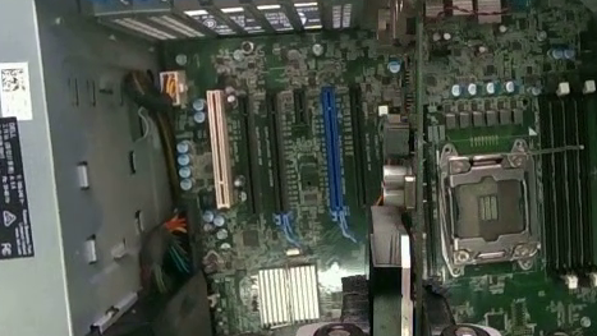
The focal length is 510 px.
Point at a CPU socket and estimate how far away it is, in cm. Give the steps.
Pixel: (488, 217)
Edges: (484, 154), (492, 260)
Apparent size = sqrt((492 - 484)^2 + (260 - 154)^2) = 106 px
Physical size: about 8.2 cm
Distance = focal length * physical size / apparent size = 510 * 8.2 / 106 = 39.5 cm
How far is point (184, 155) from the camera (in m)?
0.37
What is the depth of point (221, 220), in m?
0.37
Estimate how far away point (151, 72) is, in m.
0.35
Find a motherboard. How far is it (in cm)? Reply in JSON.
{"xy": [292, 122], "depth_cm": 37.5}
